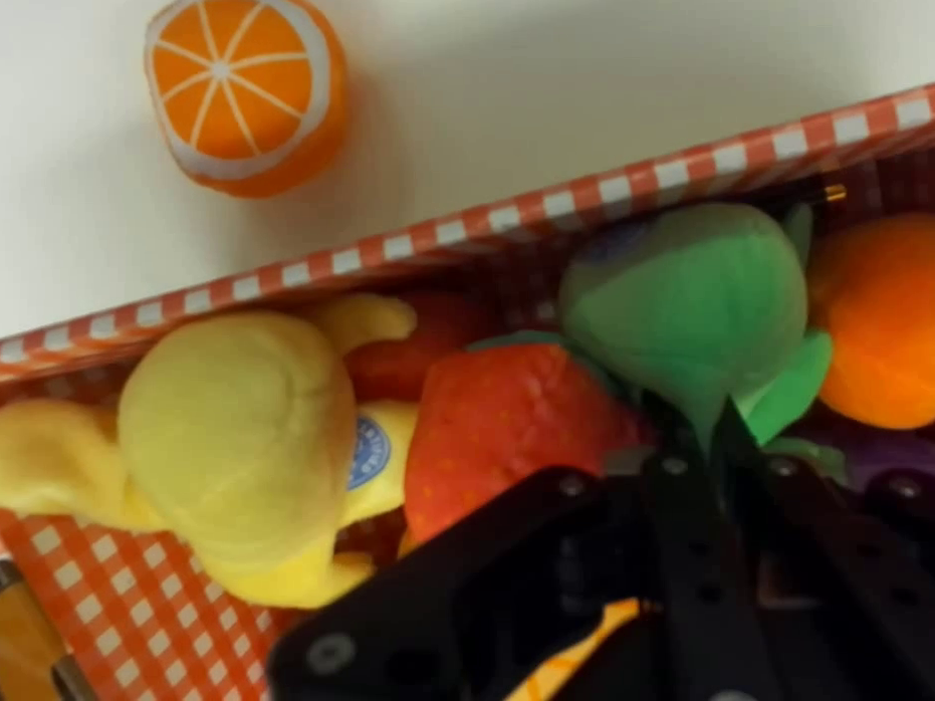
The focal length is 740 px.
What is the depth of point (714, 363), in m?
0.15
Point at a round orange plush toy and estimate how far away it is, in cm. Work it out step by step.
Location: (910, 320)
Endpoints: (893, 216), (916, 428)
Apparent size = sqrt((916 - 893)^2 + (428 - 216)^2) = 213 px
True size ≈ 5.4 cm
Distance from the camera = focal length * true size / apparent size = 740 * 5.4 / 213 = 18.8 cm
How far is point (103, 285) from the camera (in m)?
0.25
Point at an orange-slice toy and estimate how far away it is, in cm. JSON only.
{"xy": [242, 78], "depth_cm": 18.4}
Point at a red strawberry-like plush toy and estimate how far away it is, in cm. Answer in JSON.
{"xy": [513, 421], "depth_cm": 15.6}
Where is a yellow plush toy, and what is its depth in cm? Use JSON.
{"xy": [237, 434], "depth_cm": 14.4}
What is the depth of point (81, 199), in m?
0.24
